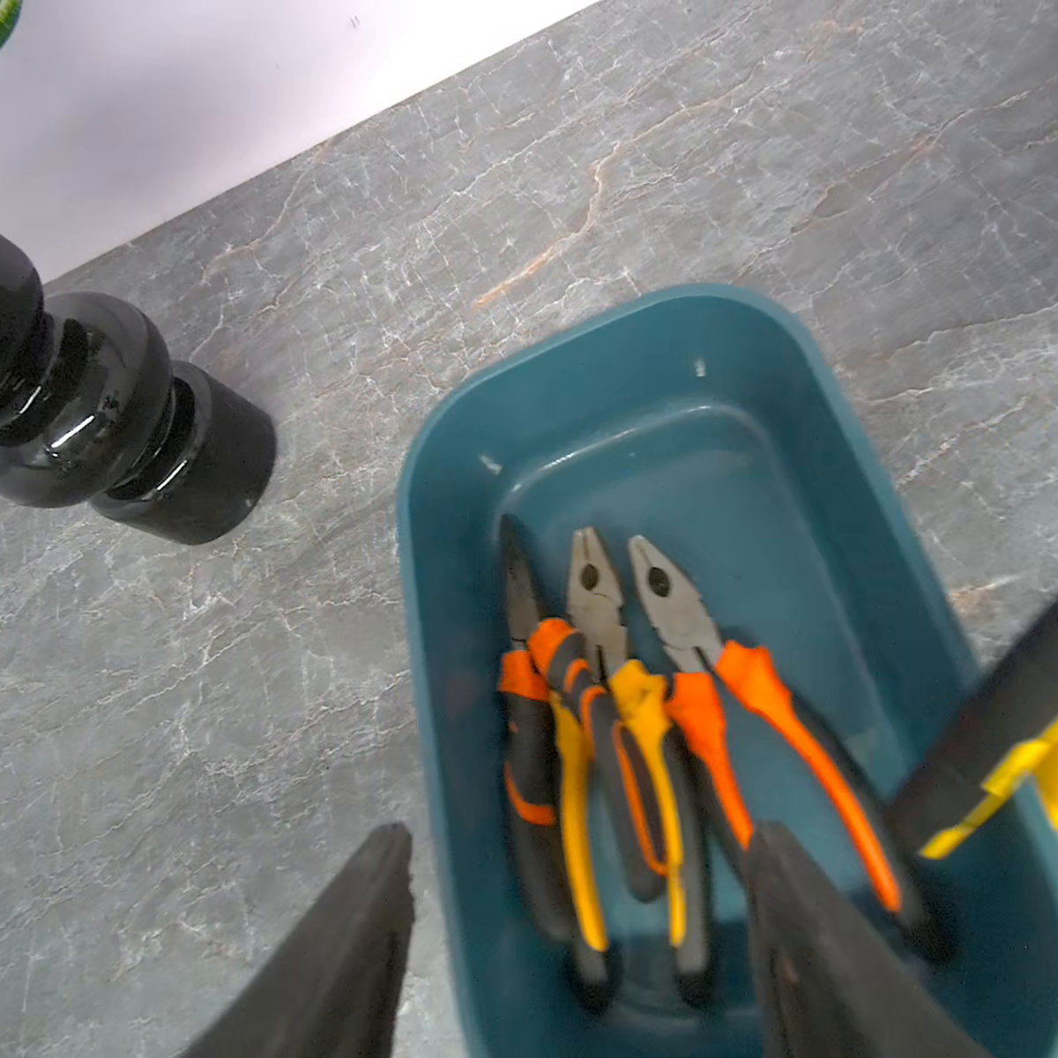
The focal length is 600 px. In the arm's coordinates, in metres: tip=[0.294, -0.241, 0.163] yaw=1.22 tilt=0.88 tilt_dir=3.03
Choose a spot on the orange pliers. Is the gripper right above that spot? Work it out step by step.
Orange pliers: at (695, 648)
Going straight down, the gripper lands at: (665, 814)
Error right in the image ≈ 0.014 m
Error up in the image ≈ 0.054 m
Image right, in the arm's axes = (cos(yaw), sin(yaw)) = (cos(1.22), sin(1.22)) = (0.344, 0.939)
Image up, in the arm's axes = (-sin(yaw), cos(yaw)) = (-0.939, 0.344)
Move = error right × image right + error up × image up = 0.014 × (0.344, 0.939) + 0.054 × (-0.939, 0.344) = (-0.046, 0.032) m
Target = tip + move = (0.294, -0.241) + (-0.046, 0.032) = (0.248, -0.209) m
Distance to move = √((-0.046)² + 0.032²) = 0.056 m
Lined up (within 0.02 m)? 0.056 ≥ 0.02, so no
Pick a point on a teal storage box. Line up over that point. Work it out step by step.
Teal storage box: at (672, 424)
Going straight down, the gripper lands at: (665, 814)
Error right in the image ≈ 0.011 m
Error up in the image ≈ 0.153 m
Image right, in the arm's axes = (cos(yaw), sin(yaw)) = (cos(1.22), sin(1.22)) = (0.344, 0.939)
Image up, in the arm's axes = (-sin(yaw), cos(yaw)) = (-0.939, 0.344)
Move = error right × image right + error up × image up = 0.011 × (0.344, 0.939) + 0.153 × (-0.939, 0.344) = (-0.140, 0.063) m
Target = tip + move = (0.294, -0.241) + (-0.140, 0.063) = (0.154, -0.178) m
Distance to move = √((-0.140)² + 0.063²) = 0.154 m
Lined up to begin with (within 0.02 m)? 0.154 ≥ 0.02, so no
